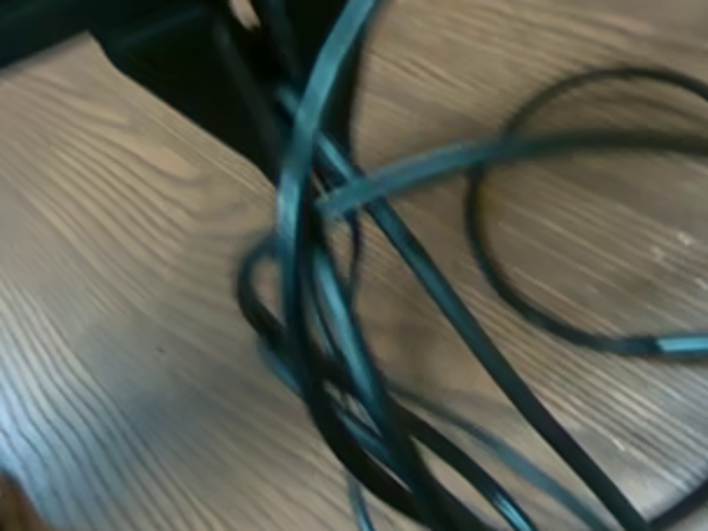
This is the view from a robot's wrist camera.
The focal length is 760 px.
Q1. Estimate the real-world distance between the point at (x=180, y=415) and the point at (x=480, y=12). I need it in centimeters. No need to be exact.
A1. 25 cm

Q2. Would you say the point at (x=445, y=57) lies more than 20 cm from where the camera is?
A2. yes

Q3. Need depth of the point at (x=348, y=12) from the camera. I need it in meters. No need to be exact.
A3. 0.13 m

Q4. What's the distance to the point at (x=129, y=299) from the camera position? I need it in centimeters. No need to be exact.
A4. 41 cm

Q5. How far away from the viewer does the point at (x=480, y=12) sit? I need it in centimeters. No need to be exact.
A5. 38 cm

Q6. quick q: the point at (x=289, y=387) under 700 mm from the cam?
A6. yes

